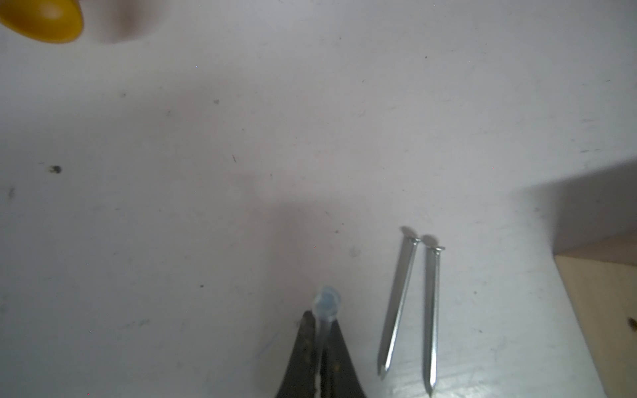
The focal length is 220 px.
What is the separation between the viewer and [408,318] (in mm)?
102

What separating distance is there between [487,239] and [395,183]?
0.049m

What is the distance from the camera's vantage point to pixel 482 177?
110mm

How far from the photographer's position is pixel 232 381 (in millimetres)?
100

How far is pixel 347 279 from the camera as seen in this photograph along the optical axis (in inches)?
4.13

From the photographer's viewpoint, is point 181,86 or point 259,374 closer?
point 259,374

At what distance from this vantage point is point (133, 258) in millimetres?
109

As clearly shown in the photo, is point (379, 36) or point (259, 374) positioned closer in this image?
point (259, 374)

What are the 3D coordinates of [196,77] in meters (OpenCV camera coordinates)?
(-0.066, -0.060, 0.122)

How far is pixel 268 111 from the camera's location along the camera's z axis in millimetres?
118

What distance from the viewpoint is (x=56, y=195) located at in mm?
114

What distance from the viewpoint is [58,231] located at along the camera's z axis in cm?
11.2

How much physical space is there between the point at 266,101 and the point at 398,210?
8.6 centimetres

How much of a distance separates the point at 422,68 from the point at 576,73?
80mm

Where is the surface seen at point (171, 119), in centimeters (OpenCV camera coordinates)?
(-7.7, -3.7, 11.9)

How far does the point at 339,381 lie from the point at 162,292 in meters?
0.092
